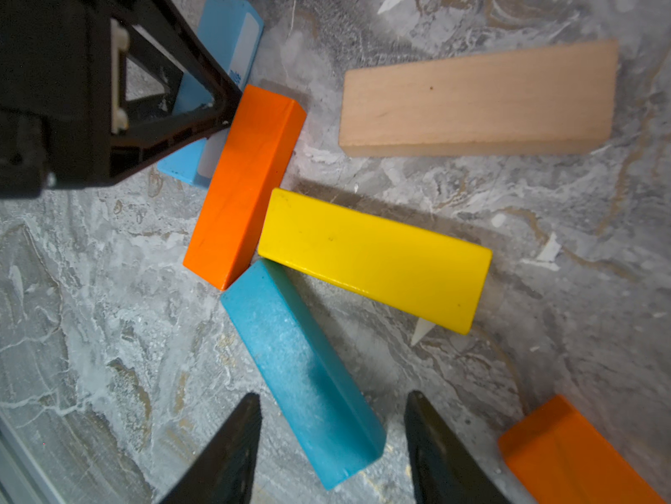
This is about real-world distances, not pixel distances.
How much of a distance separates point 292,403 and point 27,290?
0.23m

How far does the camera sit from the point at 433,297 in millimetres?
103

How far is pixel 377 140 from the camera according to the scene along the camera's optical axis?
11.3 centimetres

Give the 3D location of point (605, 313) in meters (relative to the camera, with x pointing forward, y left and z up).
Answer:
(0.098, -0.094, -0.020)

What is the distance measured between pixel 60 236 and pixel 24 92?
185 mm

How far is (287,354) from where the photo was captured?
0.400ft

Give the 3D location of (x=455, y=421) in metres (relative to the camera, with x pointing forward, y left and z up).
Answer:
(0.113, -0.048, -0.063)

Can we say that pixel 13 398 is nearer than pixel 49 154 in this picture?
No

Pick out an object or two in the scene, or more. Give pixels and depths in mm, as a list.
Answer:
- tan block (476, 101): 101 mm
- yellow block (375, 261): 111 mm
- orange block (245, 183): 131 mm

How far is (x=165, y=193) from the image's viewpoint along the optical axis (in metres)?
0.17

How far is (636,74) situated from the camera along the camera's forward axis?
0.10m

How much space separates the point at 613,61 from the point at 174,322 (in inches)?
8.46

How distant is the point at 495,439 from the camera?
108 mm

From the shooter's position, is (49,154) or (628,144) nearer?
(49,154)

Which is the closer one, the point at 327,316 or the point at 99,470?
the point at 327,316

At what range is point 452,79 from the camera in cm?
10.3

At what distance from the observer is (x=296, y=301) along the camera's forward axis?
0.423 feet

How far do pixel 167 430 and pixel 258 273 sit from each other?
11.0 centimetres
